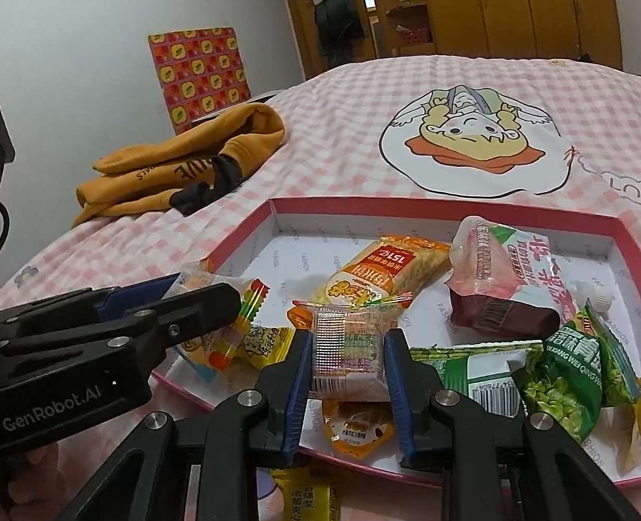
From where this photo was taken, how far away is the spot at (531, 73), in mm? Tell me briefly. Relative to the camera, the spot at (531, 73) sits at a depth of 439 millimeters.
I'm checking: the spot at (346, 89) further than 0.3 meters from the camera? Yes
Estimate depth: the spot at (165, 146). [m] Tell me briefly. The distance from the camera to the spot at (165, 146) is 0.494 meters.
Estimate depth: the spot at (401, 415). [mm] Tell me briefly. The spot at (401, 415) has a depth from the camera of 77 millimeters.
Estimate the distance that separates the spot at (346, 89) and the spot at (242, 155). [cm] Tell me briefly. Taking depth into account, the spot at (346, 89) and the spot at (242, 155) are 28.3 centimeters apart.
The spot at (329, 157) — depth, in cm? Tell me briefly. The spot at (329, 157) sits 41.8 centimeters from the camera.
